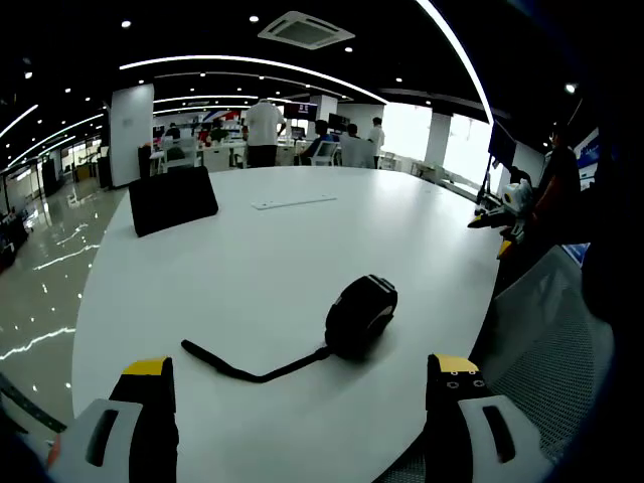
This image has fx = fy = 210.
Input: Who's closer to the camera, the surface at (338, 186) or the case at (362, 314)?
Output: The case at (362, 314)
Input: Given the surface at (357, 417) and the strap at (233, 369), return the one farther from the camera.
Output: The strap at (233, 369)
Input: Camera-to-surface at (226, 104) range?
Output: About 5634 mm
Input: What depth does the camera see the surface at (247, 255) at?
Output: About 372 mm
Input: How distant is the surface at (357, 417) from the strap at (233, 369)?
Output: About 136 mm
